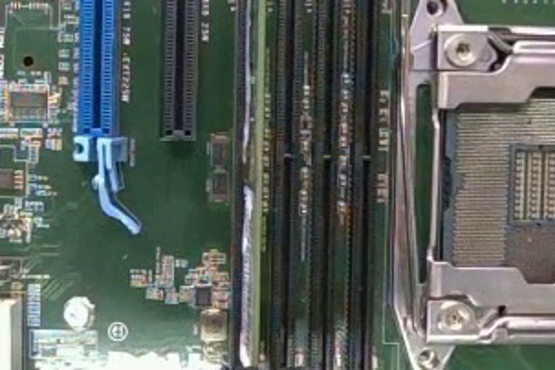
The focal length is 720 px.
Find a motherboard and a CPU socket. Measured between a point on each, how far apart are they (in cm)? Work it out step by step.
Motherboard: at (17, 266), depth ≈ 19.1 cm
CPU socket: at (548, 176), depth ≈ 19.3 cm
Gap in the image plane ≈ 14.4 cm
Depth gap = 19.3 - 19.1 = 0.2 cm
Straight-line distance = √(gap in the image plane² + depth gap²) = √(14.4² + 0.2²) = 14.4 cm
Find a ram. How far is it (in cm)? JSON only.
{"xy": [262, 121], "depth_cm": 18.7}
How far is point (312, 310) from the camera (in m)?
0.192
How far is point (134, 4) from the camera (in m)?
0.191
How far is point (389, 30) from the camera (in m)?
0.193
